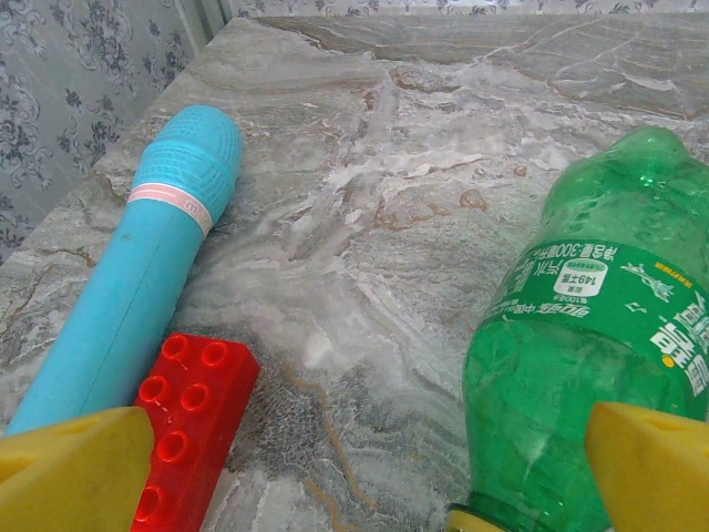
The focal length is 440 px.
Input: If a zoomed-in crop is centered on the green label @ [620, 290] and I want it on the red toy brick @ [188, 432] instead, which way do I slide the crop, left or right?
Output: Left
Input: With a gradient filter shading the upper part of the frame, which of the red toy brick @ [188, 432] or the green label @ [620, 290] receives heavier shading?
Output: The green label
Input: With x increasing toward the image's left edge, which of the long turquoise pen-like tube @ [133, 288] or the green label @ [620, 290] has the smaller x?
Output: The green label
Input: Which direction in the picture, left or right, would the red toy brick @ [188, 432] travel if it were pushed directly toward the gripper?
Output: Right
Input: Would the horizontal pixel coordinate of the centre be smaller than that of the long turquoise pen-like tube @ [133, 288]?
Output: No
